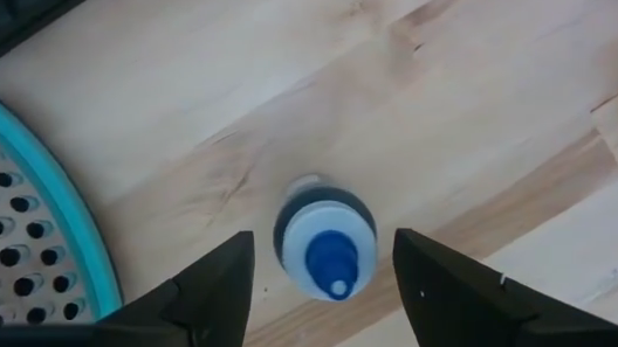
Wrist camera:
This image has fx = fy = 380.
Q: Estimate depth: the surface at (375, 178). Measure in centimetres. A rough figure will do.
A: around 20 centimetres
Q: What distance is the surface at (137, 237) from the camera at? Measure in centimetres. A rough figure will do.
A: around 20 centimetres
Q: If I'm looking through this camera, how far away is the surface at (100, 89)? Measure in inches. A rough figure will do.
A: around 8 inches
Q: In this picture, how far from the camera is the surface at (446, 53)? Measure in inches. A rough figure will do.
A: around 8 inches
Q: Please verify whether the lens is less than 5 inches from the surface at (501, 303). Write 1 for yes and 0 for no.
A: 1
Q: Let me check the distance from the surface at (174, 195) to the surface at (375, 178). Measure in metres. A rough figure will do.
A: around 0.11 metres
